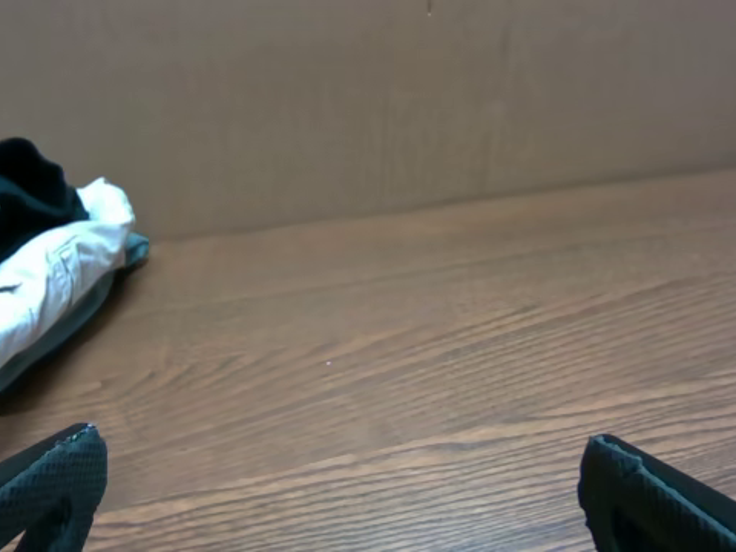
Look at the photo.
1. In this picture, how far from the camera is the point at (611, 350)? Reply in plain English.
The z-distance from the camera to the point at (611, 350) is 16 inches.
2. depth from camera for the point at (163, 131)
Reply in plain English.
Along the camera's viewing axis, the point at (163, 131) is 21 inches out.
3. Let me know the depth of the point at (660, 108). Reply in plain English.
In this image, the depth of the point at (660, 108) is roughly 28 inches.
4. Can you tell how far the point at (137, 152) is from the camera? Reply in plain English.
The point at (137, 152) is at a depth of 21 inches.
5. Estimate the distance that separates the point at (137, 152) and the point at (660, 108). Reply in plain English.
Taking depth into account, the point at (137, 152) and the point at (660, 108) are 27 inches apart.
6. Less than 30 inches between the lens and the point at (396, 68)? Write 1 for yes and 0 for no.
1
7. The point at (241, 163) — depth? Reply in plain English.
The estimated depth of the point at (241, 163) from the camera is 23 inches.
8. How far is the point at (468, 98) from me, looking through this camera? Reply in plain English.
Along the camera's viewing axis, the point at (468, 98) is 24 inches out.
